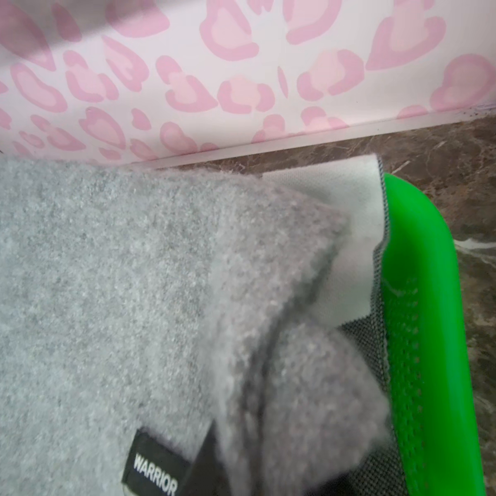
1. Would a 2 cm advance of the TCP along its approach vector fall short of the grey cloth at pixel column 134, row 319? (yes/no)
yes
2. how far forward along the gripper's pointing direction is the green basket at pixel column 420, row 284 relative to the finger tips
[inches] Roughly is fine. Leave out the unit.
3
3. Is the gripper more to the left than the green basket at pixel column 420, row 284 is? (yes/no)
yes
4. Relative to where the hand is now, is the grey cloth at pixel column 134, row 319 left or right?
left
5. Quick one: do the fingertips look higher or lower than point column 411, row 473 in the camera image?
higher
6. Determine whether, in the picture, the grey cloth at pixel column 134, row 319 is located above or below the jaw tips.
above
